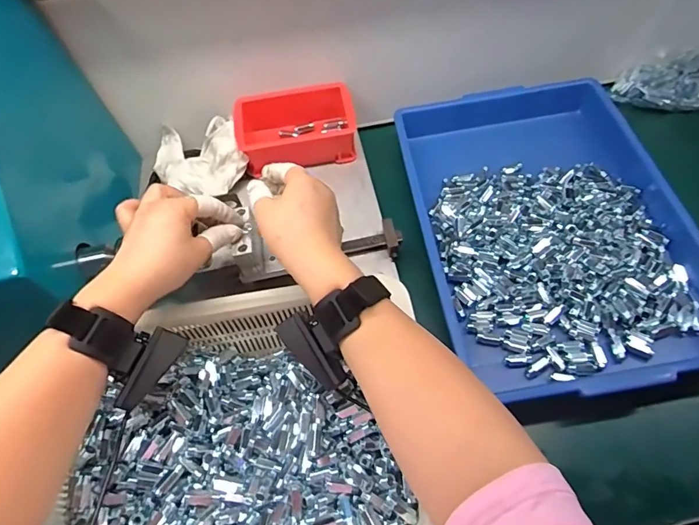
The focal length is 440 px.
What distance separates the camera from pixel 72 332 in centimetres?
32.5

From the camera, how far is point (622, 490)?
36.9cm

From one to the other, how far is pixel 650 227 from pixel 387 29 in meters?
0.402

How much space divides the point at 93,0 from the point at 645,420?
722 mm

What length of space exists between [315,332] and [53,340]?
0.184 metres

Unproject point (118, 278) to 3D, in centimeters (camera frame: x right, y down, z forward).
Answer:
(-18.1, 1.4, 36.1)

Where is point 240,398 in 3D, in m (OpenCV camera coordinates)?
(-0.107, 0.136, 0.434)

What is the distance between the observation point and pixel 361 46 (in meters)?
0.590

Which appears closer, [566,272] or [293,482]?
[293,482]

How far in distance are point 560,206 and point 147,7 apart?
52.8cm

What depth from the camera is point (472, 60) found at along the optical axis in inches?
24.60

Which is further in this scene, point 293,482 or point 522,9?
point 522,9

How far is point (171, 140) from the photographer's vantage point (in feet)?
2.055

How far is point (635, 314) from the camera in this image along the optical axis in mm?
424

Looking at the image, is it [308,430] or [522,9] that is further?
[522,9]

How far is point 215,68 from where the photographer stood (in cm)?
58.0

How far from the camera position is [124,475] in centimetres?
37.3

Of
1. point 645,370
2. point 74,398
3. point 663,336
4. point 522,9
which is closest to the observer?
point 74,398

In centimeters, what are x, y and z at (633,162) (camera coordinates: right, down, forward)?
(36.5, -12.7, 54.3)

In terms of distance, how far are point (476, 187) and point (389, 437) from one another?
35.7 centimetres

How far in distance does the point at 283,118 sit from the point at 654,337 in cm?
52.3

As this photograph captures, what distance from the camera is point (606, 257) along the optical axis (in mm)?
456

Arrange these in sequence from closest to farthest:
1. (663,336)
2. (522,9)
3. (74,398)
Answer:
1. (74,398)
2. (663,336)
3. (522,9)
